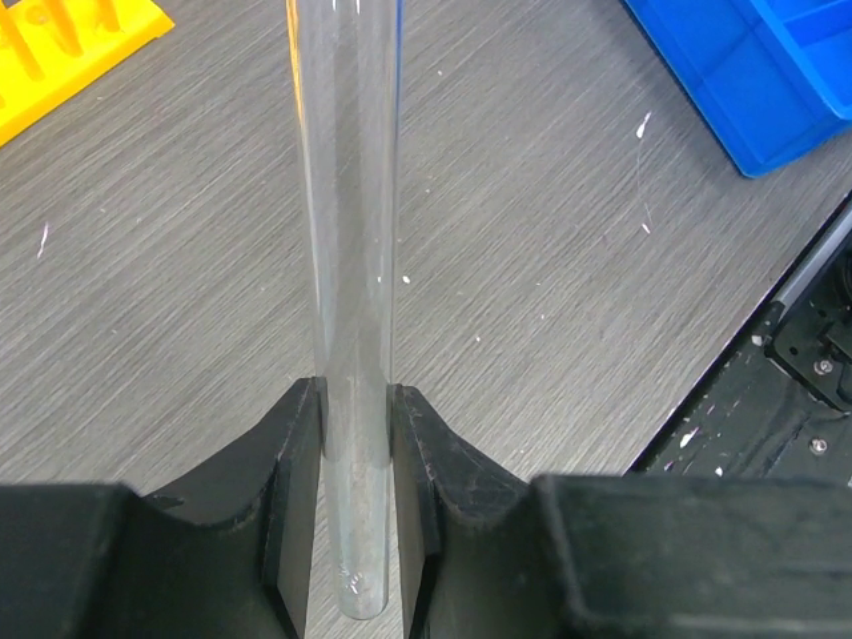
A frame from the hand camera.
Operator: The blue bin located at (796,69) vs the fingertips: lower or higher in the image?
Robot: higher
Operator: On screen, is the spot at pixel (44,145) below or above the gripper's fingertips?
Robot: above
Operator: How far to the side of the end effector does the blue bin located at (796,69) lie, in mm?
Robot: right 288 millimetres
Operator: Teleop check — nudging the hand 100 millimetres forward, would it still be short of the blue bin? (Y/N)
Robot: Y
